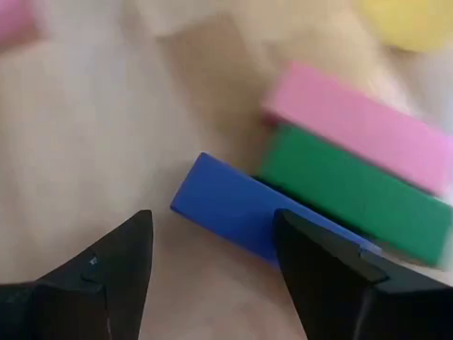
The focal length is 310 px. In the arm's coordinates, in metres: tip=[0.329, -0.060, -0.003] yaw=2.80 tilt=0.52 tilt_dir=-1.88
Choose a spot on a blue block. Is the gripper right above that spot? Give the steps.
Blue block: pixel (243, 212)
Going straight down, the gripper lands at: (221, 222)
Error right in the image ≈ 0.006 m
Error up in the image ≈ 0.003 m
Image right, in the arm's axes = (cos(yaw), sin(yaw)) = (cos(2.80), sin(2.80)) = (-0.942, 0.335)
Image up, in the arm's axes = (-sin(yaw), cos(yaw)) = (-0.335, -0.942)
Move = error right × image right + error up × image up = 0.006 × (-0.942, 0.335) + 0.003 × (-0.335, -0.942) = (-0.007, -0.001) m
Goal = tip + move = (0.329, -0.060) + (-0.007, -0.001) = (0.322, -0.061) m
Length of the move = √((-0.007)² + (-0.001)²) = 0.007 m
Lined up (within 0.02 m)? 0.007 < 0.02, so yes
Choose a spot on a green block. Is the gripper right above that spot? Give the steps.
Green block: pixel (357, 193)
Going straight down, the gripper lands at: (221, 222)
Error right in the image ≈ 0.042 m
Error up in the image ≈ 0.010 m
Image right, in the arm's axes = (cos(yaw), sin(yaw)) = (cos(2.80), sin(2.80)) = (-0.942, 0.335)
Image up, in the arm's axes = (-sin(yaw), cos(yaw)) = (-0.335, -0.942)
Move = error right × image right + error up × image up = 0.042 × (-0.942, 0.335) + 0.010 × (-0.335, -0.942) = (-0.043, 0.005) m
Goal = tip + move = (0.329, -0.060) + (-0.043, 0.005) = (0.286, -0.055) m
Length of the move = √((-0.043)² + 0.005²) = 0.043 m
Lined up (within 0.02 m)? 0.043 ≥ 0.02, so no
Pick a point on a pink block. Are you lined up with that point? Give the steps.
Pink block: pixel (357, 123)
Going straight down, the gripper lands at: (221, 222)
Error right in the image ≈ 0.046 m
Error up in the image ≈ 0.033 m
Image right, in the arm's axes = (cos(yaw), sin(yaw)) = (cos(2.80), sin(2.80)) = (-0.942, 0.335)
Image up, in the arm's axes = (-sin(yaw), cos(yaw)) = (-0.335, -0.942)
Move = error right × image right + error up × image up = 0.046 × (-0.942, 0.335) + 0.033 × (-0.335, -0.942) = (-0.054, -0.016) m
Goal = tip + move = (0.329, -0.060) + (-0.054, -0.016) = (0.275, -0.076) m
Length of the move = √((-0.054)² + (-0.016)²) = 0.056 m
Lined up (within 0.02 m)? 0.056 ≥ 0.02, so no
